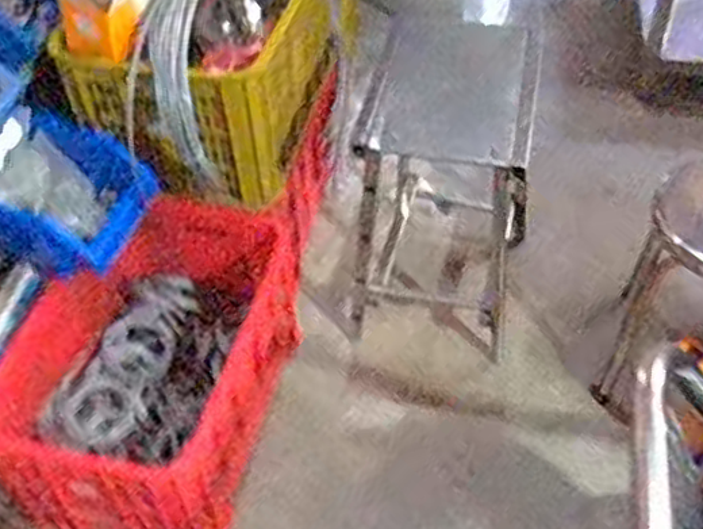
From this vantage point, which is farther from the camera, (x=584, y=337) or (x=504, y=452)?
(x=584, y=337)

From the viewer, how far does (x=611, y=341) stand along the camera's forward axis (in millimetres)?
1915

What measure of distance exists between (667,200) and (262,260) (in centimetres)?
79.1

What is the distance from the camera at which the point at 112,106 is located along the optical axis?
160.2 centimetres

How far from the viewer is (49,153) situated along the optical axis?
1579mm

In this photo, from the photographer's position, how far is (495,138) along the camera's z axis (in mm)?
1482

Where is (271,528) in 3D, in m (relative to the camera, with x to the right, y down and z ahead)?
(-0.134, 0.449, 1.525)

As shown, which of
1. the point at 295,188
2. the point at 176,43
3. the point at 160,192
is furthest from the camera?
the point at 295,188

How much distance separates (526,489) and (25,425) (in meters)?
0.918

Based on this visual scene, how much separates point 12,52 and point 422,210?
37.07 inches

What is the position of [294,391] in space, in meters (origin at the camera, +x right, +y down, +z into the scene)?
(-0.113, 0.255, 1.776)

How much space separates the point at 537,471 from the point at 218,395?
620mm

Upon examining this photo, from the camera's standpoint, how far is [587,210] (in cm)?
191.0

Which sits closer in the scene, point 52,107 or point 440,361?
point 52,107

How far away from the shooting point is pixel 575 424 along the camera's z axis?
1763 millimetres

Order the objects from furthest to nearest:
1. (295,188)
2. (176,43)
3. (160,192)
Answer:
1. (295,188)
2. (160,192)
3. (176,43)

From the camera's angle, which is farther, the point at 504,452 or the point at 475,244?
the point at 475,244

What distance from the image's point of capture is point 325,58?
194.6cm

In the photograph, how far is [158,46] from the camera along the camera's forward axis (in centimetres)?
144.5

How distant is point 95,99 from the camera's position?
158.5 cm

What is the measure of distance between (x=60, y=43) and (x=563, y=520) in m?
1.255

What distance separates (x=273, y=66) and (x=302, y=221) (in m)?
0.424

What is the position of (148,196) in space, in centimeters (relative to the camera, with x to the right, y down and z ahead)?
(-37.8, -12.8, 164.8)
